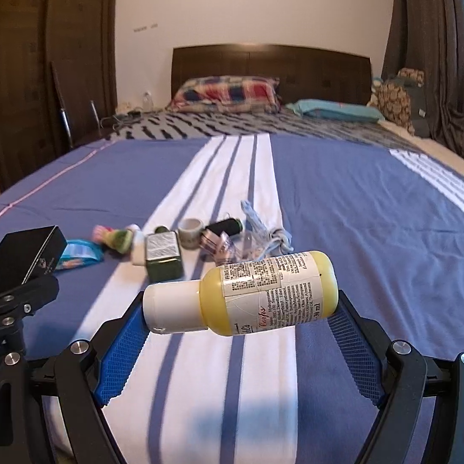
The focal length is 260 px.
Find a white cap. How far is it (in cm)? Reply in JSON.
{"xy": [174, 308], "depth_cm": 9.8}
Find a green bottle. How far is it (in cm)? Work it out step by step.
Pixel: (164, 256)
Edges: (144, 257), (181, 253)
Size in pixels = √((181 - 144)² + (257 - 253)²) = 37 px
Physical size ≈ 4.1 cm
Distance from the camera = focal length · physical size / size in pixels = 260 · 4.1 / 37 = 28.8 cm
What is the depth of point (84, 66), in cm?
137.9
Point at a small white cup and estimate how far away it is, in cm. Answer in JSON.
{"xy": [191, 231], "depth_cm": 31.7}
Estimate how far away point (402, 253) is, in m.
0.298
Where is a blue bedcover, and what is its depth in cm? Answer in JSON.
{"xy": [387, 221], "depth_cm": 37.7}
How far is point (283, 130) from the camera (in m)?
0.971
